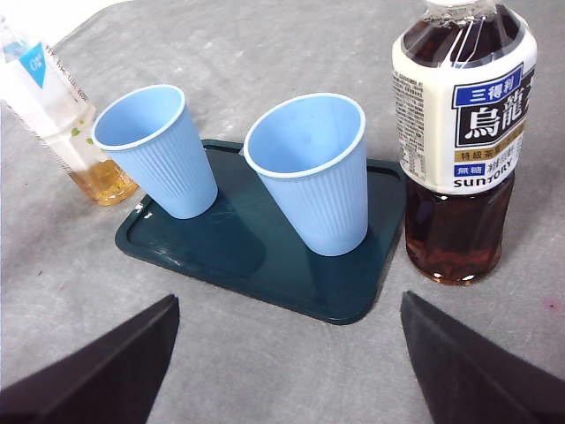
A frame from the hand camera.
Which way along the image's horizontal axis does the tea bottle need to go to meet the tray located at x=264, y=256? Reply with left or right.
left
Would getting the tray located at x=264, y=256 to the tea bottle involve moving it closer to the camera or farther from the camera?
closer
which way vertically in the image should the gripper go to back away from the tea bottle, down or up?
down
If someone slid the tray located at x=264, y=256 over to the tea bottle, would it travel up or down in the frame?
up
